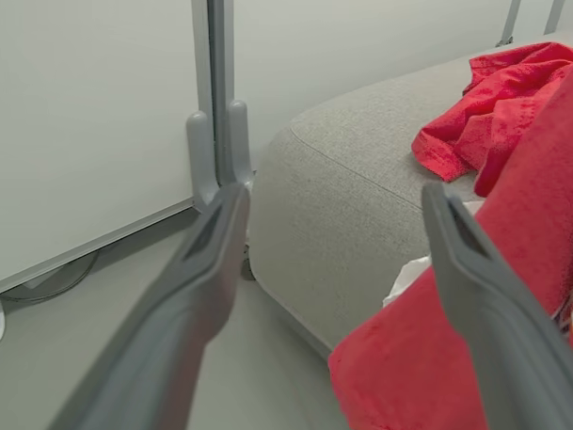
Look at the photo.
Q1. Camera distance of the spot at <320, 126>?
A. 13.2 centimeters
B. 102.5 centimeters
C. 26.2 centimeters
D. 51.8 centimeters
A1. D.

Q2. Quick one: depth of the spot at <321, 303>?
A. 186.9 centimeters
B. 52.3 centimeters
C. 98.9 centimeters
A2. B.

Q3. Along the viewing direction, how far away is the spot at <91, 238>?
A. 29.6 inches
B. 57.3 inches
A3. A.

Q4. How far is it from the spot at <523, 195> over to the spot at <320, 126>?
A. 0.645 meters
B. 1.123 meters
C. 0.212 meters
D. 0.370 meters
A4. D.

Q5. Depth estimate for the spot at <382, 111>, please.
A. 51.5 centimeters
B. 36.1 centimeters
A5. A.

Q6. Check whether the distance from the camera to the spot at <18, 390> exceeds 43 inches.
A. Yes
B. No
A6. B.

